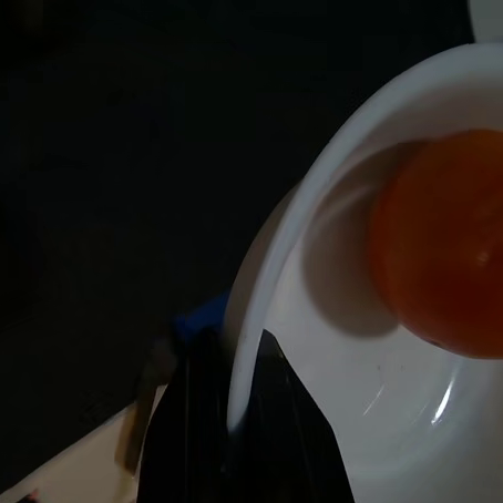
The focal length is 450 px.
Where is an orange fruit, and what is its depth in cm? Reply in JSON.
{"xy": [454, 243], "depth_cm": 10.1}
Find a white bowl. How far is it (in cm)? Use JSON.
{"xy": [437, 427], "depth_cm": 15.3}
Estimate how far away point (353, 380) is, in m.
0.14
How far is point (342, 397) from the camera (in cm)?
13.7
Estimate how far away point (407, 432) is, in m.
0.15
